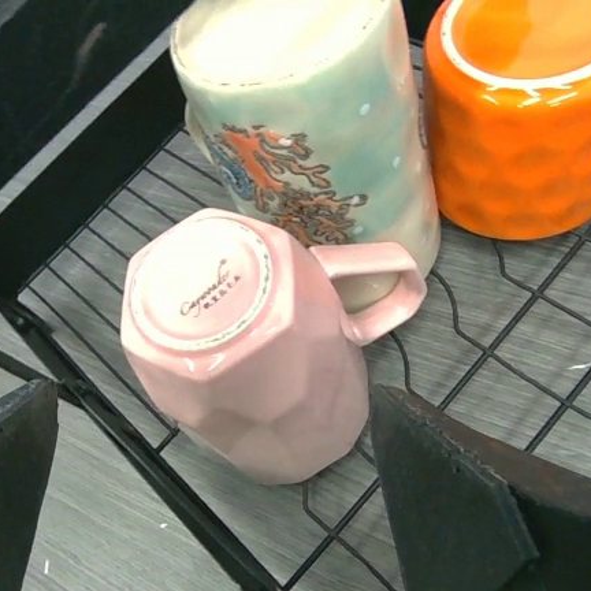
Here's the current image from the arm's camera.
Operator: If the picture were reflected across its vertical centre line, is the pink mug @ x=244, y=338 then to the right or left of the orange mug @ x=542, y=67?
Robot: right
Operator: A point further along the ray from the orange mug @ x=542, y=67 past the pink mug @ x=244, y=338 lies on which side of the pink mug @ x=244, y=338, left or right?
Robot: left
